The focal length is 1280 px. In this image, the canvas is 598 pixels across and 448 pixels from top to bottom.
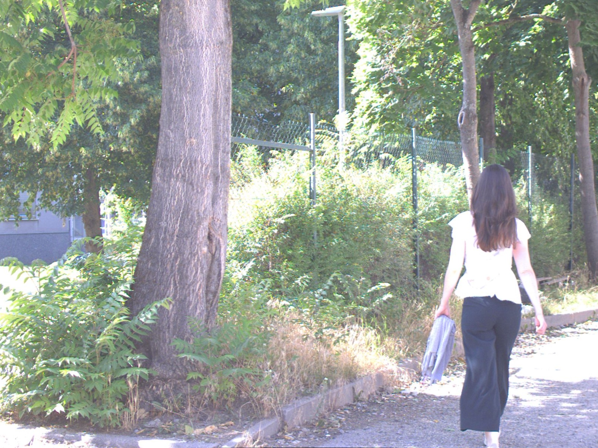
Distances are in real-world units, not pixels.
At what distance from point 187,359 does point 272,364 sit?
2.10 feet

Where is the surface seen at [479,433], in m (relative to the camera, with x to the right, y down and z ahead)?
(0.98, 1.13, 6.92)

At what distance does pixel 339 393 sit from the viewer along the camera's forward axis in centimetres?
863

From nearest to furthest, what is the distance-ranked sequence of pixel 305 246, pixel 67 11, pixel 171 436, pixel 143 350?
pixel 171 436 < pixel 143 350 < pixel 67 11 < pixel 305 246

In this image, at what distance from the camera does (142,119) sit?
22189mm

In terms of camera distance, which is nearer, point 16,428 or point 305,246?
point 16,428

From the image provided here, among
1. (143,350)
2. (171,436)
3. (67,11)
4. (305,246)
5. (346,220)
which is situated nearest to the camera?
(171,436)

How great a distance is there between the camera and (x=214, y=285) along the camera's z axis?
27.3 ft

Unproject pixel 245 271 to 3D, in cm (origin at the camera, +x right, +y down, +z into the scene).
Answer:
(-43, 38, 1029)

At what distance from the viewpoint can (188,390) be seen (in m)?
8.07

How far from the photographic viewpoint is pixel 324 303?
9209 mm

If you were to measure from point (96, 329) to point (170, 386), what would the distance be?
68cm

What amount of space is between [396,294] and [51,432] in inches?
221

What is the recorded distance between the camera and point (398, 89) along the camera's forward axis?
1731 cm

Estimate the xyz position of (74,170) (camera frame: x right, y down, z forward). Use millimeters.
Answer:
(-4105, -975, 23456)

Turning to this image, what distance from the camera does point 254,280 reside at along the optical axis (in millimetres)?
10500

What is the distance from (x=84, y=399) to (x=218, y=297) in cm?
114

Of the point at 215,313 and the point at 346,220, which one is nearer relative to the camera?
the point at 215,313

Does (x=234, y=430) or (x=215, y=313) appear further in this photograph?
(x=215, y=313)

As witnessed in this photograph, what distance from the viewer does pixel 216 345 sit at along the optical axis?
7872 mm

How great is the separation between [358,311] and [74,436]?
344 cm

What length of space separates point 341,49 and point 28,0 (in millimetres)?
13787

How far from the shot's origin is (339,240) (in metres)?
11.6
